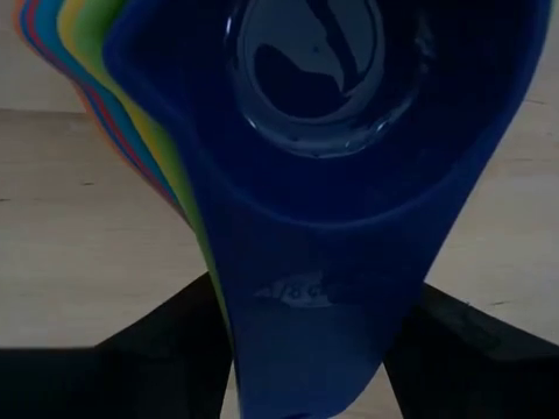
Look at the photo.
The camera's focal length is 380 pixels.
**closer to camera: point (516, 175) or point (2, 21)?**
point (2, 21)

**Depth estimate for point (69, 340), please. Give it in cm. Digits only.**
15.7

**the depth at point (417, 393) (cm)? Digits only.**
7.7

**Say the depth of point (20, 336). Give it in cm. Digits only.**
15.2

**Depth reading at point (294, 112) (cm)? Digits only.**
10.0

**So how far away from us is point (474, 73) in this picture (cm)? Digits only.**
6.3

